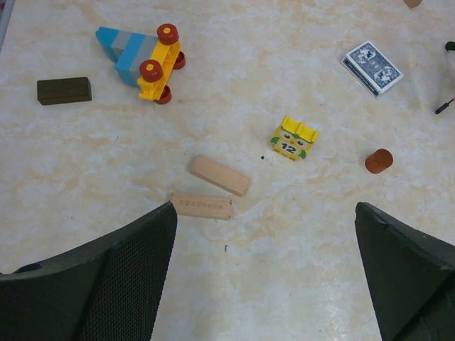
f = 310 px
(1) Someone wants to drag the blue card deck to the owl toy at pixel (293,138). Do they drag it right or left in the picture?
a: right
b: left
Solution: b
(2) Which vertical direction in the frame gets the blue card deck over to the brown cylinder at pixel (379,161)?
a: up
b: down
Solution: b
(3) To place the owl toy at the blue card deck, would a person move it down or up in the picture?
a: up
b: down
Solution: a
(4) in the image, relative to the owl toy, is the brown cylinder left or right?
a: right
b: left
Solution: a
